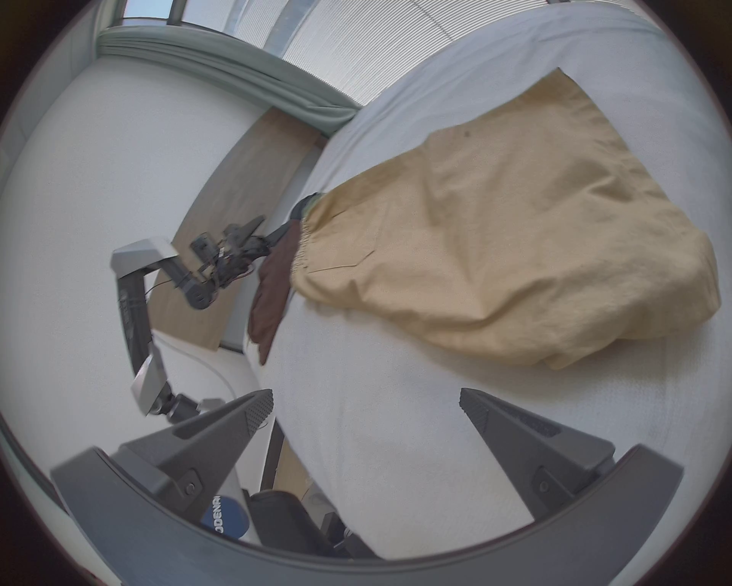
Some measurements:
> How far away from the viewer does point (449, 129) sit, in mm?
182 mm
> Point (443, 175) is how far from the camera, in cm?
18.3 cm
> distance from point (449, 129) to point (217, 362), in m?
1.114 m
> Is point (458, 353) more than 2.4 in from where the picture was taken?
Yes
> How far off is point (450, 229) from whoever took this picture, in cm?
17.0 cm
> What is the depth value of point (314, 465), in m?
0.200 m
